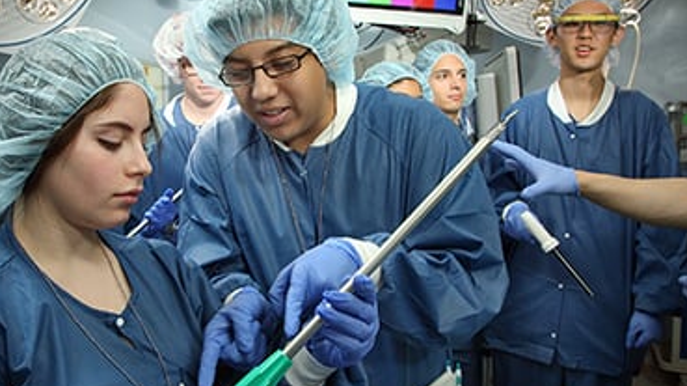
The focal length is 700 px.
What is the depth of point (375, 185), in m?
1.095
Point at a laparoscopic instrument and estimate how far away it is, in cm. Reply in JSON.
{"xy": [278, 364], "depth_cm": 76.5}
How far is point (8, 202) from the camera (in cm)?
84.1
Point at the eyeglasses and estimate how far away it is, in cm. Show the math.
Pixel: (267, 68)
Opposite edges: (220, 79), (311, 53)
Span in the image = √((311 - 220)² + (79 - 53)²) = 95 px
Physical span ≈ 14.2 cm
Depth = focal length · physical span / span in the image = 700 · 14.2 / 95 = 104.6 cm
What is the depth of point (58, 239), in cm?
87.0
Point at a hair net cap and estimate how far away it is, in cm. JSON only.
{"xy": [32, 116], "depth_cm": 81.2}
